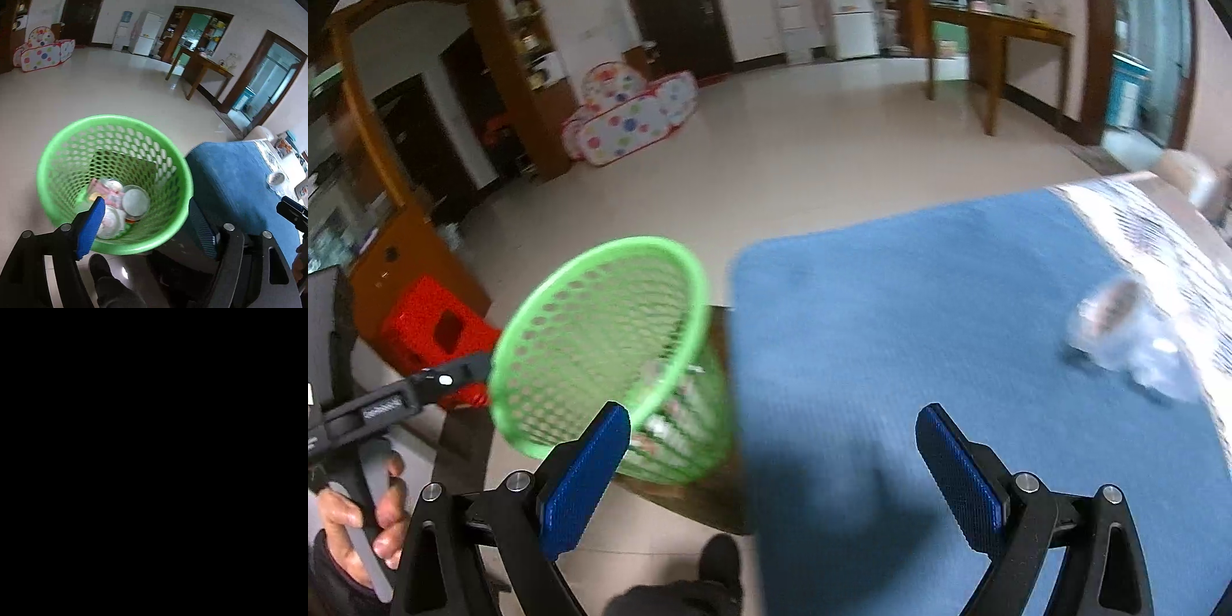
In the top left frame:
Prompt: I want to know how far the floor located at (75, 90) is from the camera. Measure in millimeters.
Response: Along the camera's viewing axis, the floor located at (75, 90) is 1436 mm out.

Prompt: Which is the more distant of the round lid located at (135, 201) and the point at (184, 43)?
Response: Between the round lid located at (135, 201) and the point at (184, 43), the object deeper in the scene is the point at (184, 43).

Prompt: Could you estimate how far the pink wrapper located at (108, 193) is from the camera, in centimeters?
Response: The range from the camera to the pink wrapper located at (108, 193) is 38.0 cm.

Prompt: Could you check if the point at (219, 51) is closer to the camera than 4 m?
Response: Yes

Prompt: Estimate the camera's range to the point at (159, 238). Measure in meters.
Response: The estimated depth of the point at (159, 238) from the camera is 0.177 m.

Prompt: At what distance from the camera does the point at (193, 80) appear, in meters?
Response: The camera sees the point at (193, 80) at a depth of 2.930 m.

